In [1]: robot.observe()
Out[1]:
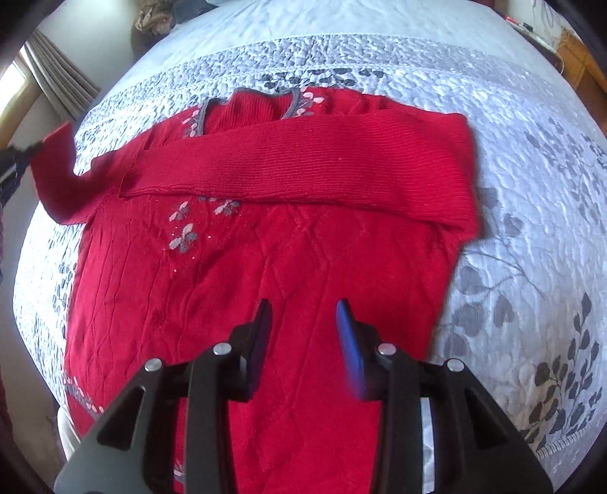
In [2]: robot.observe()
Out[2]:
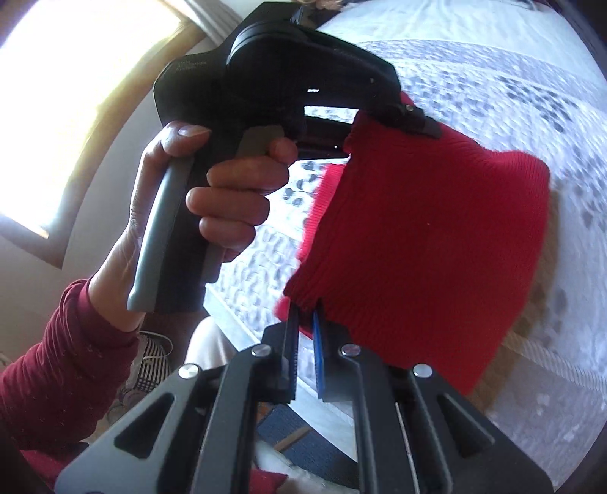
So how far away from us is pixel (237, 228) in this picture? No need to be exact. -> roughly 112 mm
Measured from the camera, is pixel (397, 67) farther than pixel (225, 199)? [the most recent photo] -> yes
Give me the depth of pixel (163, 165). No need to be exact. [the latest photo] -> roughly 106 mm
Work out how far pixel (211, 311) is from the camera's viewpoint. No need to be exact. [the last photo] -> roughly 413 mm
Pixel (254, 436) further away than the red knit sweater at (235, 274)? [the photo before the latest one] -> no
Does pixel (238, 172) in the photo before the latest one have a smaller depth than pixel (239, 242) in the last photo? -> no
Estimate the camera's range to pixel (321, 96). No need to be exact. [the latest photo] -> roughly 111 mm
